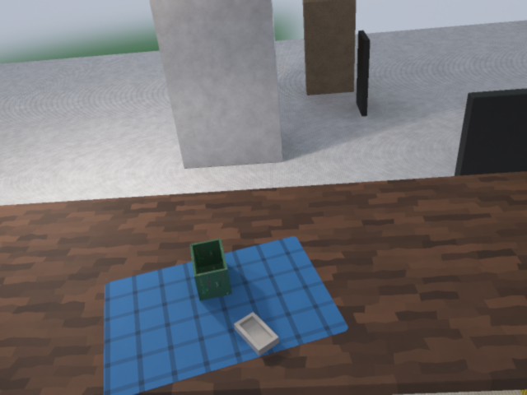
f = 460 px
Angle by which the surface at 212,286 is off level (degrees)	90
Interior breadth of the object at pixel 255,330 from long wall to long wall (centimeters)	3.0
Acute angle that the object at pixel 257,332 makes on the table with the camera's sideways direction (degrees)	53
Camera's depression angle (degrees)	33
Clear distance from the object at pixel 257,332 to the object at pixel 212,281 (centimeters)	7.8
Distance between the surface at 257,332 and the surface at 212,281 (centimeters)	13.4
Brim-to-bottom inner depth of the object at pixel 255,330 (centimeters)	0.8
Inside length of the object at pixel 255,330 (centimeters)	6.3
